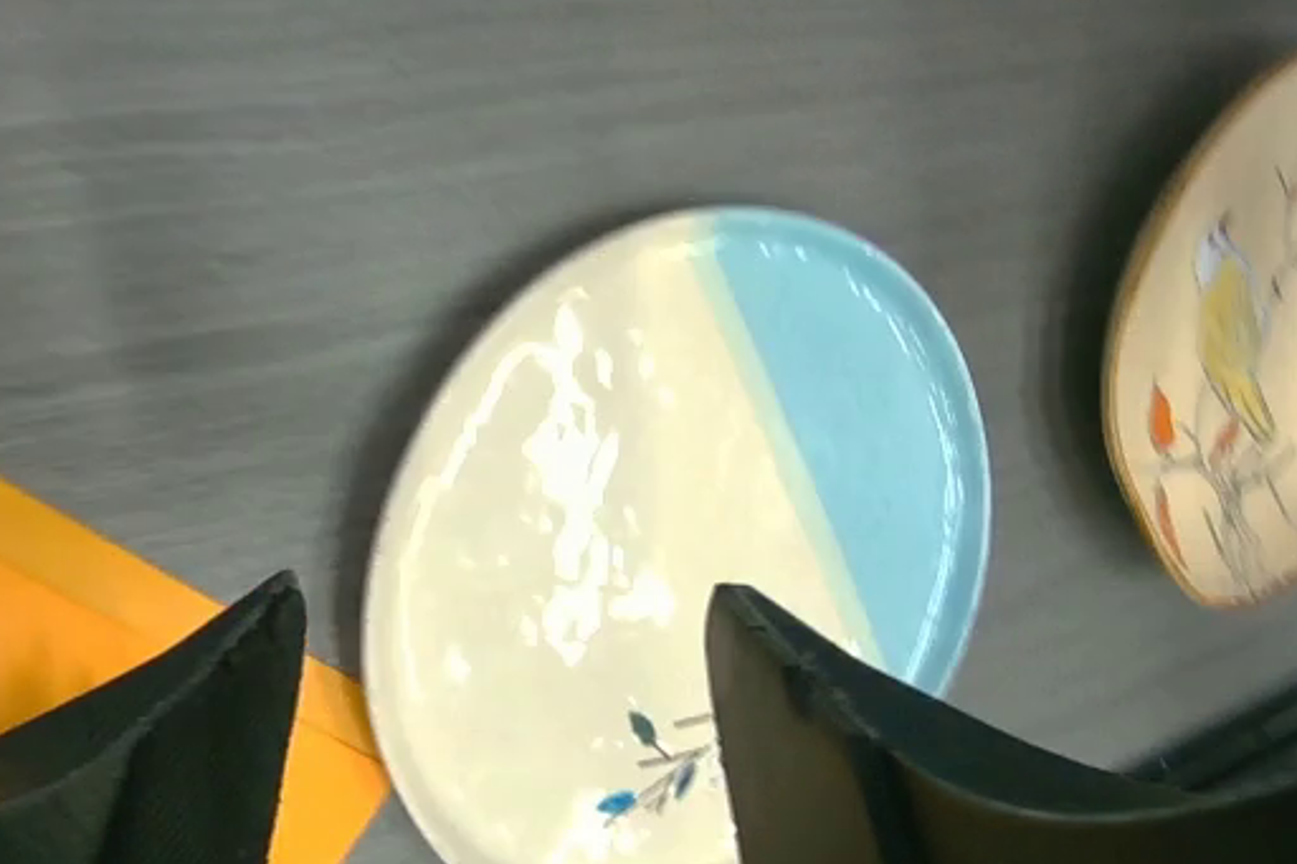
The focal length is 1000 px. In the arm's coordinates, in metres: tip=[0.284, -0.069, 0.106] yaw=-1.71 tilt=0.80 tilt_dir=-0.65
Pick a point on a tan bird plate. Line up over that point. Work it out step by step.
Tan bird plate: at (1227, 323)
Where the gripper would land: (328, 471)
Offset right in the image: about 0.332 m
Offset up in the image: about 0.028 m
Image right, in the arm's axes = (cos(yaw), sin(yaw)) = (cos(-1.71), sin(-1.71)) = (-0.139, -0.990)
Image up, in the arm's axes = (-sin(yaw), cos(yaw)) = (0.990, -0.139)
Move = offset right * image right + offset up * image up = 0.332 * (-0.139, -0.990) + 0.028 * (0.990, -0.139) = (-0.018, -0.333) m
New position = tip + move = (0.284, -0.069) + (-0.018, -0.333) = (0.266, -0.402) m
Length of the move = sqrt((-0.018)^2 + (-0.333)^2) = 0.333 m
Lined up before moving (within 0.02 m)? 0.333 >= 0.02, so no
